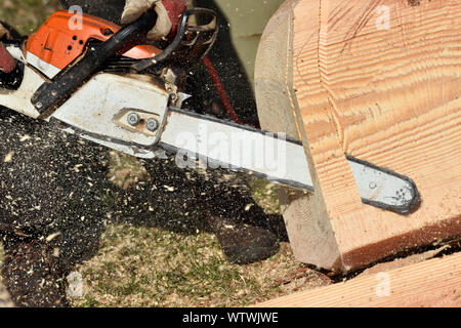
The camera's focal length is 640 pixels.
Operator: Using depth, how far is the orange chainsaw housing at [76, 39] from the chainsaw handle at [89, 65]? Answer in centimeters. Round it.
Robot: 9 centimetres.
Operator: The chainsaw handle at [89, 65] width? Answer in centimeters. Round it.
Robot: 3 centimetres.
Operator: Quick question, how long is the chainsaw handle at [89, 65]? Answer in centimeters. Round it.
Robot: 26 centimetres.
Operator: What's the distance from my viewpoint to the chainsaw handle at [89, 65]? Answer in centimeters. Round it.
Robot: 106 centimetres.
